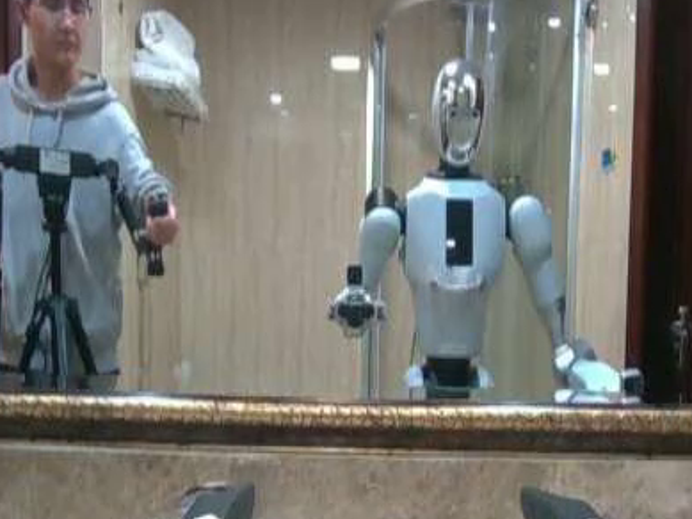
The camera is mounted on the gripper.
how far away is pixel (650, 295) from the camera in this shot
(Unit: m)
1.155 m or so.

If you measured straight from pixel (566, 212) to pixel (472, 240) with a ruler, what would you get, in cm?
About 67.1 cm.

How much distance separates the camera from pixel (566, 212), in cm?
About 157.4 cm.

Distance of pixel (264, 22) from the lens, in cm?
It's about 265.4 cm away.

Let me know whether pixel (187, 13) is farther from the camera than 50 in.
Yes.

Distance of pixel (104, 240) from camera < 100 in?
Yes.

